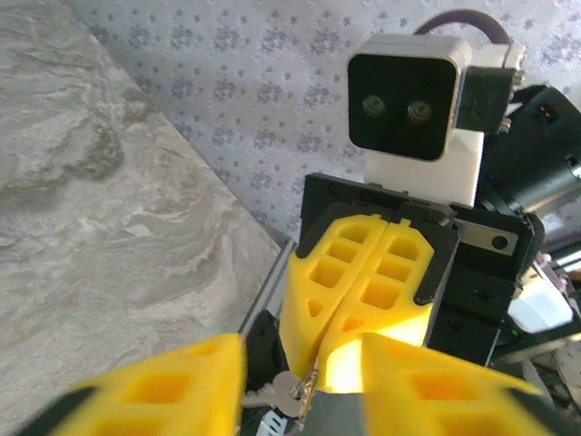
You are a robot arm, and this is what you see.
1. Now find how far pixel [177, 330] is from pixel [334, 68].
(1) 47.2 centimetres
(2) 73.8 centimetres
(1) 47.2 centimetres
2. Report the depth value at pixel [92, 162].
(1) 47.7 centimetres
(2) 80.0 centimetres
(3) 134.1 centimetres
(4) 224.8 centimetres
(1) 47.7 centimetres
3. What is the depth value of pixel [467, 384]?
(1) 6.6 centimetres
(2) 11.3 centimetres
(1) 6.6 centimetres
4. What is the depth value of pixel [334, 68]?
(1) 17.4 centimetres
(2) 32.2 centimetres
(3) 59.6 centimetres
(3) 59.6 centimetres
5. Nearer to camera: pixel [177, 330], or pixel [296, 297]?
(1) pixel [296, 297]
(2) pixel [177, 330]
(1) pixel [296, 297]
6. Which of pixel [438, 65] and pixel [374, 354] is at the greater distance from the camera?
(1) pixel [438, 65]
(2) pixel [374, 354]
(1) pixel [438, 65]
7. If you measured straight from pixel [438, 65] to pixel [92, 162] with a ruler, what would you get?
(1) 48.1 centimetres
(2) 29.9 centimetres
(1) 48.1 centimetres
